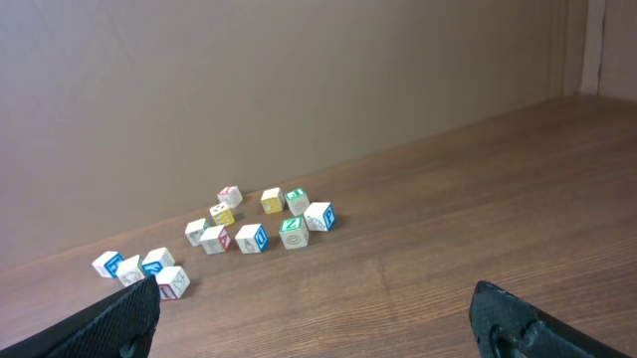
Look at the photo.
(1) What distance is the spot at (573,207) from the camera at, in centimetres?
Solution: The depth is 35.4 centimetres.
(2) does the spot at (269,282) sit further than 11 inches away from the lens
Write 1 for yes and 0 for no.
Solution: 1
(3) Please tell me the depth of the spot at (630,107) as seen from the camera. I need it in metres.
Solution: Its depth is about 0.510 metres.
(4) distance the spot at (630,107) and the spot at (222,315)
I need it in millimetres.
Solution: Best guess: 679 millimetres.
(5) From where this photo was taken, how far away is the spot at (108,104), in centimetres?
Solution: That's 55.6 centimetres.
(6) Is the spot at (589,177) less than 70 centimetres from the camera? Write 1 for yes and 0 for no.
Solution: 1
